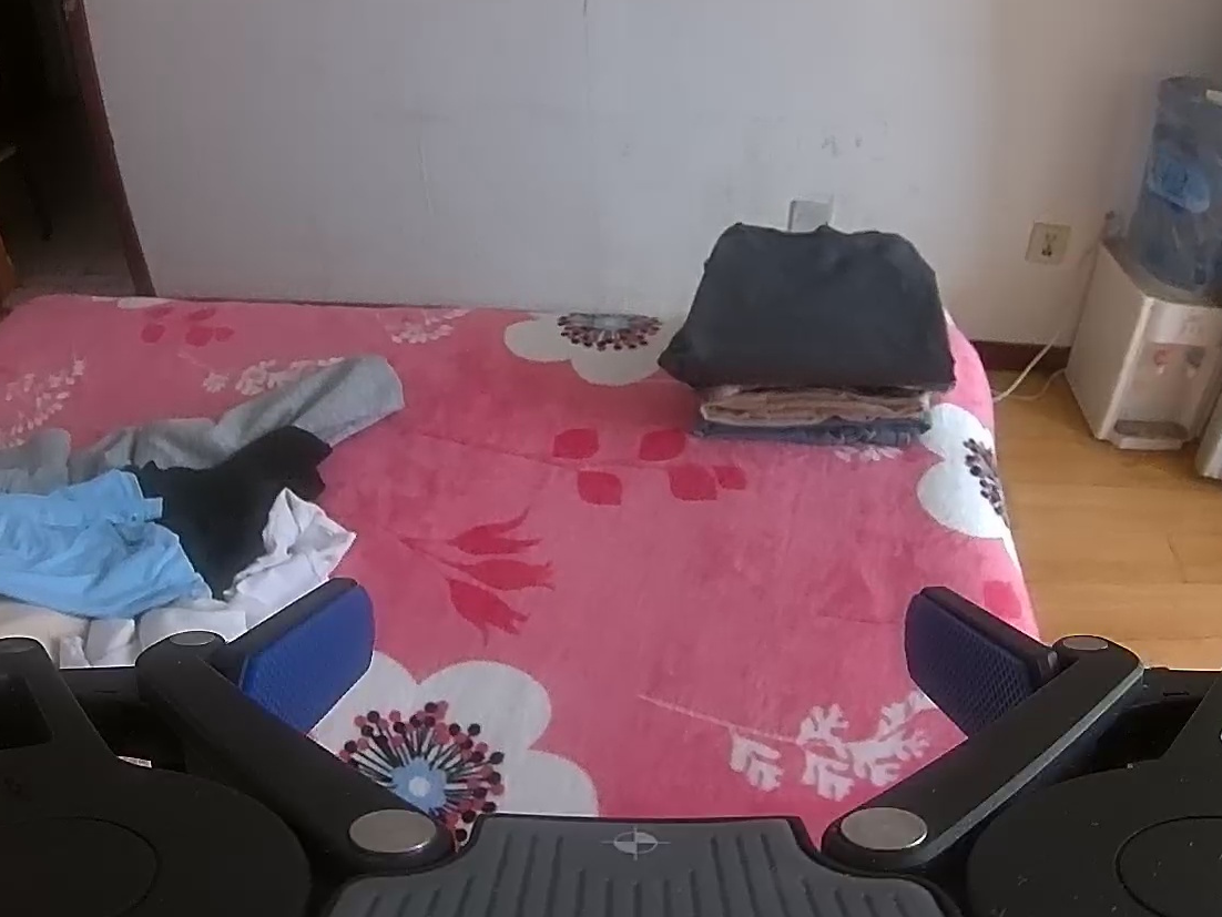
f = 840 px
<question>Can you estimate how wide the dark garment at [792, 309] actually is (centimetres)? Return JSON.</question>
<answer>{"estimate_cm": 23.9}</answer>
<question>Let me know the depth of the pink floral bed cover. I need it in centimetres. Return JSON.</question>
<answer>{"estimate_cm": 63.9}</answer>
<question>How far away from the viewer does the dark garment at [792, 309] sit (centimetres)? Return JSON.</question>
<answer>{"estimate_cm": 77.4}</answer>
